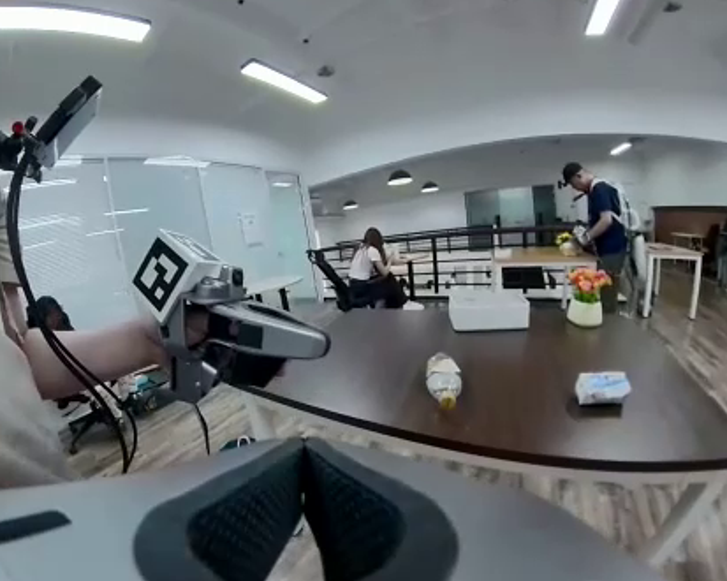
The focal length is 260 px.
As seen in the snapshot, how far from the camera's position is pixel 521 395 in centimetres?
53.8

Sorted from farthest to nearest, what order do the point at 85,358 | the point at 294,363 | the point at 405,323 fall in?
1. the point at 405,323
2. the point at 294,363
3. the point at 85,358

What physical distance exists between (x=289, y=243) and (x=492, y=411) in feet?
13.617

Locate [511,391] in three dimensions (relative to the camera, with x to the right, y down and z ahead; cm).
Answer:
(33.6, 21.6, 55.7)

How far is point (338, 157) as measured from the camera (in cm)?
427.9

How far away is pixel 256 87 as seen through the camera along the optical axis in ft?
9.729

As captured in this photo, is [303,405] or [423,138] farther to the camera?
[423,138]

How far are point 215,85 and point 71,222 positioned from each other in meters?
2.516

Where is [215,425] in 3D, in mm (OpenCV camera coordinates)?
(-1041, 985, 1588)

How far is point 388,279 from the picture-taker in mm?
2967

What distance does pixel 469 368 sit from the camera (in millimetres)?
682

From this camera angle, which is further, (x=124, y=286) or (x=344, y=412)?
(x=124, y=286)

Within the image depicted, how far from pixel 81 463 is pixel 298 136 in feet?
17.395

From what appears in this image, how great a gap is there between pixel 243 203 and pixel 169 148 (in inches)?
47.73

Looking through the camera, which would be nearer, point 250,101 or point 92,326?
point 92,326

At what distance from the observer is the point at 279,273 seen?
13.157ft

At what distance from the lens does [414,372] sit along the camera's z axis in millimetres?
689

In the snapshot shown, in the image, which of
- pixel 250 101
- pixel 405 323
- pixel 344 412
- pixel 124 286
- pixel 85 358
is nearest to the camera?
pixel 85 358

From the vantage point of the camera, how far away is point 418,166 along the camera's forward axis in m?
6.355

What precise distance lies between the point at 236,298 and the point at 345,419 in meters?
0.398

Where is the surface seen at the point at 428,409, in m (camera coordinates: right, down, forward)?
(0.142, 0.242, 0.530)

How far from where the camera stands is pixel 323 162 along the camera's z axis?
440.7 centimetres

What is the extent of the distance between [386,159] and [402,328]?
12.076 feet
